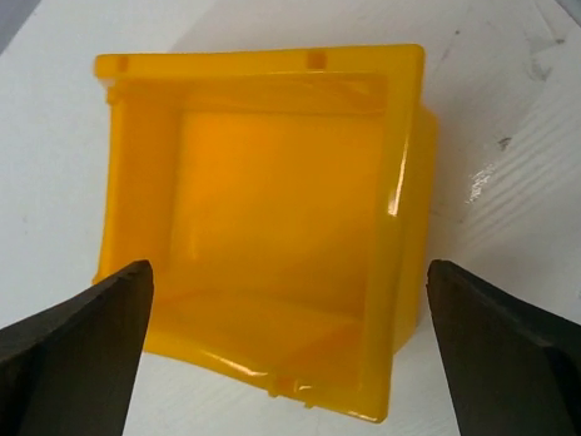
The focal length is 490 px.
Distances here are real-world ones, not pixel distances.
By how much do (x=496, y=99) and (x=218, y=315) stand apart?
0.504 ft

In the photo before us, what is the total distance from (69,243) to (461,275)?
261 millimetres

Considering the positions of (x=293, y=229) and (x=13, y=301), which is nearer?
(x=293, y=229)

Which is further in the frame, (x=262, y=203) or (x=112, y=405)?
(x=262, y=203)

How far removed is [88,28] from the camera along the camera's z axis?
29.3 centimetres

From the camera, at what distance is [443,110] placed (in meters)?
0.212

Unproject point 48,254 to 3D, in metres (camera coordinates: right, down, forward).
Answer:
(-0.157, 0.024, 0.320)

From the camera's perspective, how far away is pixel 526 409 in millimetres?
88

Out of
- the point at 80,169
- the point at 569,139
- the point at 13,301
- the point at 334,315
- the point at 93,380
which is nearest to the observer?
the point at 93,380

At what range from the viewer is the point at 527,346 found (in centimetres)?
8.7

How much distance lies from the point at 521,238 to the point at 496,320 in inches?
4.50

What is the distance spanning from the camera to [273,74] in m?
0.169

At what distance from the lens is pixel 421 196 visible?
20.5cm

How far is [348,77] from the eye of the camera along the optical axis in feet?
0.524

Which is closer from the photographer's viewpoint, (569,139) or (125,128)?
(569,139)

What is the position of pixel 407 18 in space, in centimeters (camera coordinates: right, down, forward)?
(5.2, -8.9, 21.6)

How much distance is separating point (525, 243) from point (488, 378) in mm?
112

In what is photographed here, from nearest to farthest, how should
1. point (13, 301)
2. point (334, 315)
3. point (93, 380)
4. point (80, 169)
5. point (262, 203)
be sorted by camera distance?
point (93, 380) < point (334, 315) < point (262, 203) < point (80, 169) < point (13, 301)

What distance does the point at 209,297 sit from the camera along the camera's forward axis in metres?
0.253

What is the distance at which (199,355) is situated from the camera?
0.194 metres

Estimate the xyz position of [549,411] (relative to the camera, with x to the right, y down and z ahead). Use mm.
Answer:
(42, 32, 80)

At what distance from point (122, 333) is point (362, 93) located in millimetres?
117

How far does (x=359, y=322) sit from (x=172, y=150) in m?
0.138
